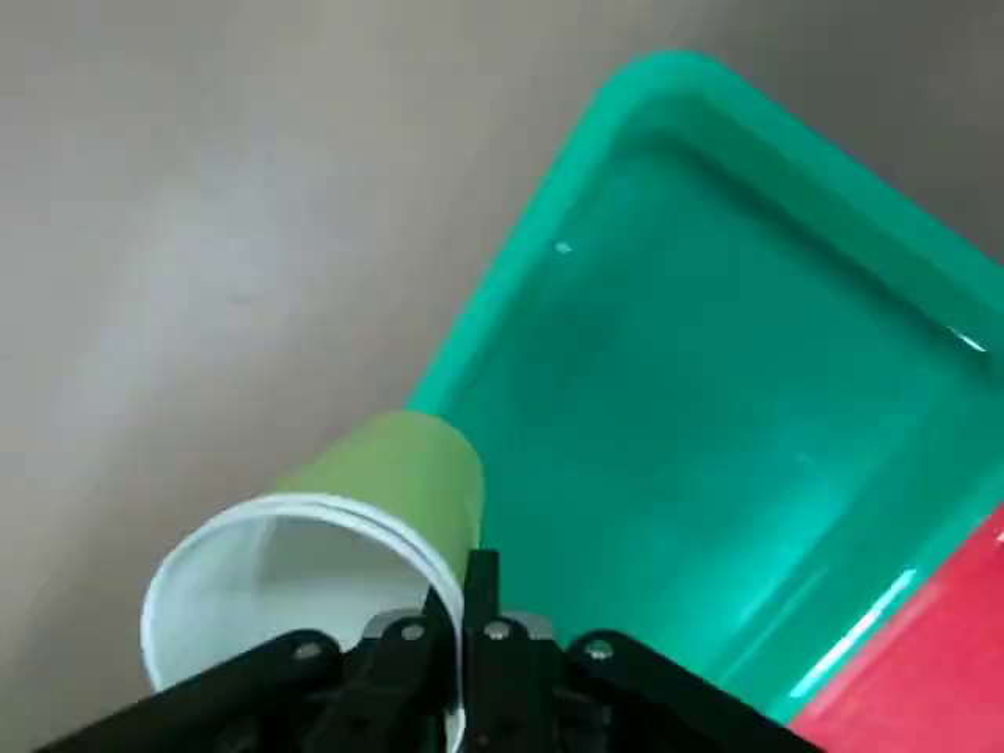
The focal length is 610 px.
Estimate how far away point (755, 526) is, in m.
0.299
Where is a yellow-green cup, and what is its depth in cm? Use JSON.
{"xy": [374, 524], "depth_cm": 11.7}
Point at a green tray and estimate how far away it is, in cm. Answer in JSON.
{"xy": [716, 372], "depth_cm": 28.0}
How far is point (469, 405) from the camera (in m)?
0.286
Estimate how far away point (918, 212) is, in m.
0.238
